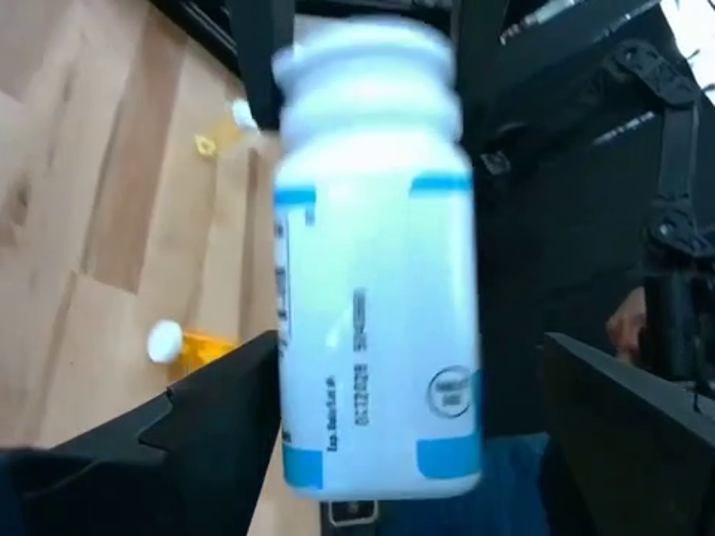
In a mirror-image copy of this photo, is the cap at (x=163, y=347) to the left or right of the white bottle at (x=371, y=177)?
right
With a left-right mirroring error, which side of the gripper would the cap at (x=163, y=347) show up on in the camera image, left or right?
right
Would the white bottle at (x=371, y=177) need a longer hook than the cap at (x=163, y=347) to pull it in to the camera?
no
A shout from the camera bounces off each object. Which of the white bottle at (x=371, y=177) or the cap at (x=163, y=347) sends its echo back slower?
the cap
